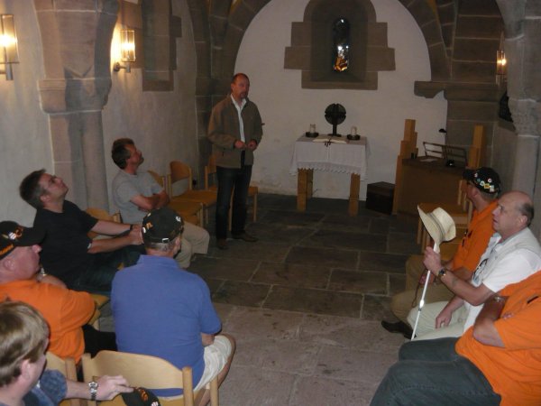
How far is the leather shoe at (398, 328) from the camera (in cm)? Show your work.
Edge pixels: (381, 322), (412, 333)
True size across the view: about 23.2 cm
Apparent size = sqrt((412 - 381)^2 + (333 - 322)^2) = 33 px
Focal length: about 520 px
Distance = focal length * true size / apparent size = 520 * 23.2 / 33 = 365.6 cm
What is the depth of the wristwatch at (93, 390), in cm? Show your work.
Edge pixels: (92, 381), (95, 400)
True size across the view: about 7.3 cm
Apparent size = sqrt((95 - 92)^2 + (400 - 381)^2) = 19 px
Distance = focal length * true size / apparent size = 520 * 7.3 / 19 = 199.8 cm
